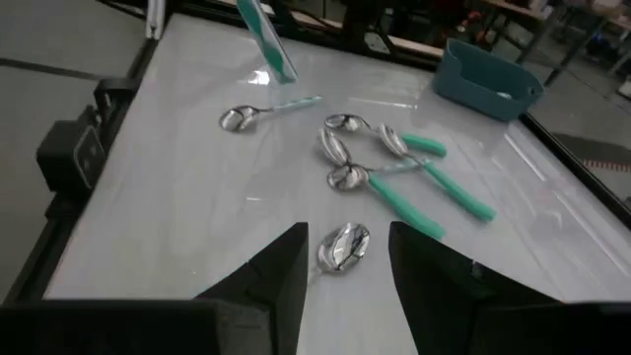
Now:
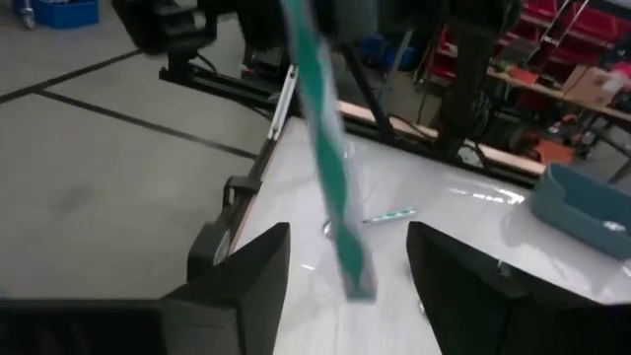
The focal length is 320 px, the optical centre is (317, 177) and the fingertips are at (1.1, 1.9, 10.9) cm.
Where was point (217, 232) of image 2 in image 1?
[76, 128]
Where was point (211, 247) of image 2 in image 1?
[68, 143]
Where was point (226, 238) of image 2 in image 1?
[90, 132]
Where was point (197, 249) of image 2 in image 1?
[50, 148]
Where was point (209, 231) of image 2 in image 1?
[64, 127]
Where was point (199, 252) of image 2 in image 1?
[53, 150]
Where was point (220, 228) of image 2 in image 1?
[80, 123]
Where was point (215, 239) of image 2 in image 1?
[75, 134]
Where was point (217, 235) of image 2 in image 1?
[77, 129]
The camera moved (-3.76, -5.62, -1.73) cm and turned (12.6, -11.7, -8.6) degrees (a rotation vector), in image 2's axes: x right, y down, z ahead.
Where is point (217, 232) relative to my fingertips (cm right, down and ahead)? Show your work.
Match in image 1: (76, 128)
Lens distortion: small
Without the rotation = (76, 128) rotated by (-12.6, 11.7, 8.6) degrees = (172, 174)
Disparity in y = 174 - 232 = -58 px
Pixels from centre = 174 - 177 = -3 px
Depth = (focal length * move down - pixels from centre * move ahead) / disparity = (320 * (-5.62) - (-3) * (-1.73)) / (-58) = (-1798.4 - 5.19) / (-58) = -1803.59 / (-58) = 31.1 cm
Right of the camera = (x - centre x) * depth / focal length = (217 - 317) * 31.1 / 320 = -9.7 cm
Down from the camera = (y - centre y) * depth / focal length = (232 - 177) * 31.1 / 320 = 5.3 cm
From the fingertips = (right, down, depth) - fingertips = (-9.7, 5.3, 31.1) - (1.1, 1.9, 10.9) = (-10.8, 3.4, 20.2) cm
Is that point where the fingertips would close? no
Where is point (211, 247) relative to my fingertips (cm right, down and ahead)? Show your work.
Match in image 1: (68, 143)
Lens distortion: small
Without the rotation = (68, 143) rotated by (-12.6, 11.7, 8.6) degrees = (163, 186)
Disparity in y = 186 - 247 = -61 px
Pixels from centre = 186 - 177 = 9 px
Depth = (focal length * move down - pixels from centre * move ahead) / disparity = (320 * (-5.62) - 9 * (-1.73)) / (-61) = (-1798.4 - (-15.57)) / (-61) = -1782.83 / (-61) = 29.2 cm
Right of the camera = (x - centre x) * depth / focal length = (211 - 317) * 29.2 / 320 = -9.7 cm
Down from the camera = (y - centre y) * depth / focal length = (247 - 177) * 29.2 / 320 = 6.4 cm
From the fingertips = (right, down, depth) - fingertips = (-9.7, 6.4, 29.2) - (1.1, 1.9, 10.9) = (-10.8, 4.5, 18.3) cm
Is that point where the fingertips would close? no
